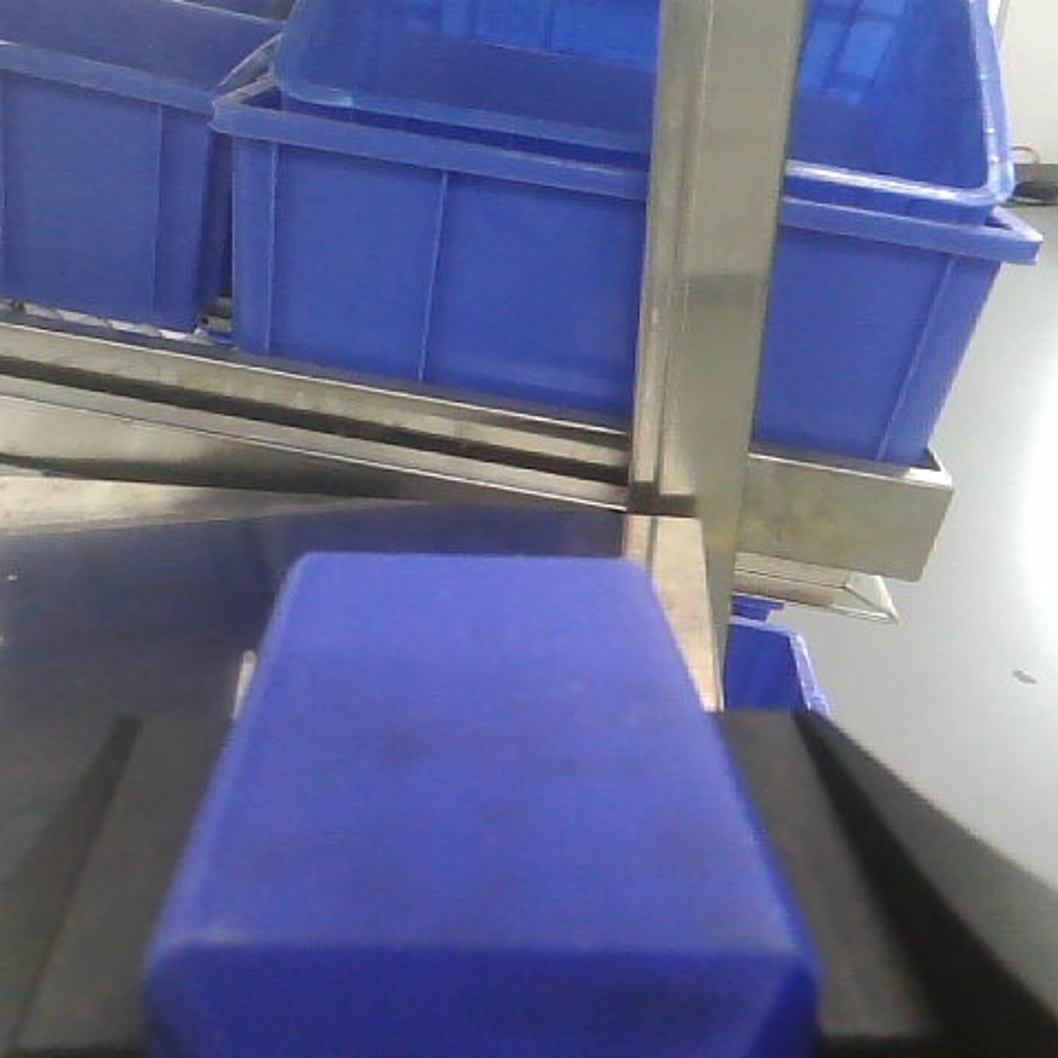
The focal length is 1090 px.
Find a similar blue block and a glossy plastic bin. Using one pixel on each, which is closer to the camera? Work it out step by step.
Similar blue block: at (474, 842), depth ≈ 7.9 cm
Glossy plastic bin: at (12, 144), depth ≈ 68.3 cm
Comparison: 7.9 < 68.3
Closer: similar blue block
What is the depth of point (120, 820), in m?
0.094
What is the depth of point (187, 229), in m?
0.704
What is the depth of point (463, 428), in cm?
65.1
